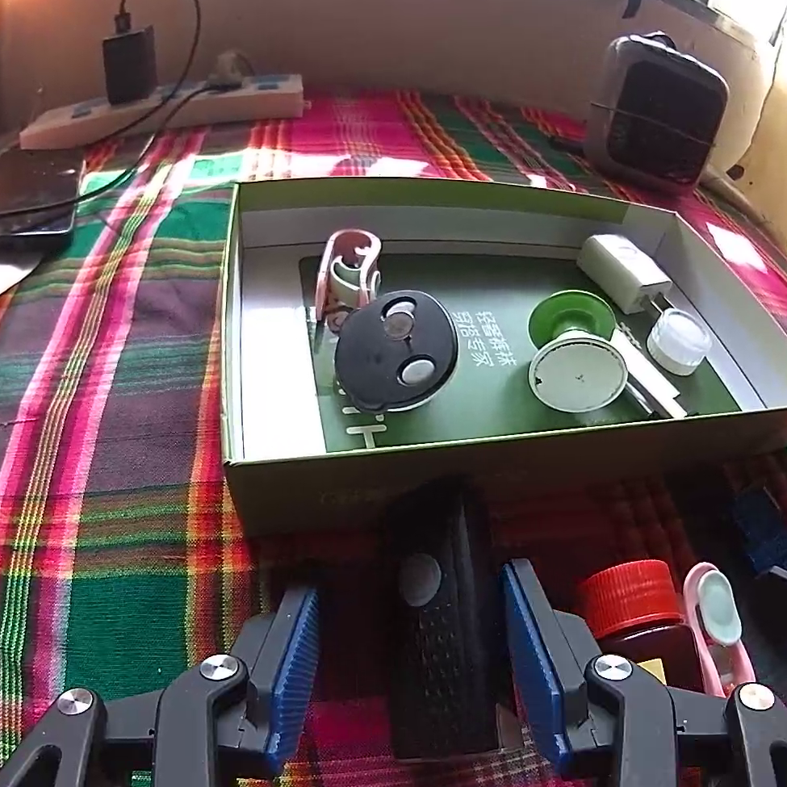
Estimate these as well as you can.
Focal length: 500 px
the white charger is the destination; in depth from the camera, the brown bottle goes farther
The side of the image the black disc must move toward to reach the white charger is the right.
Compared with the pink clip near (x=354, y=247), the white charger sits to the right in the photo.
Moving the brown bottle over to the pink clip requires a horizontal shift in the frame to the left.
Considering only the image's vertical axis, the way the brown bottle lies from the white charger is down.
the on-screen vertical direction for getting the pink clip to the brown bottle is down
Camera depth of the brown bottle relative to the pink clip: closer.
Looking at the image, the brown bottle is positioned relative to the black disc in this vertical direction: down.
